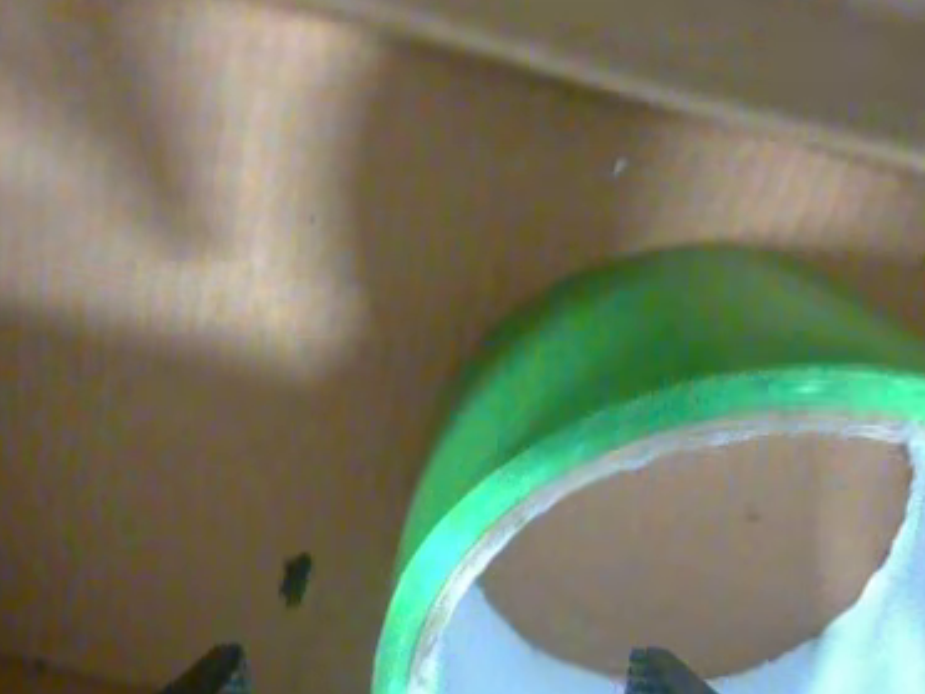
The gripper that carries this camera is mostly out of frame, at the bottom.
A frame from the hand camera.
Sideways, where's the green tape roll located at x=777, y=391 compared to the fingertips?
Right 3.2 cm.
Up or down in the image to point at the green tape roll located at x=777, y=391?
Up.
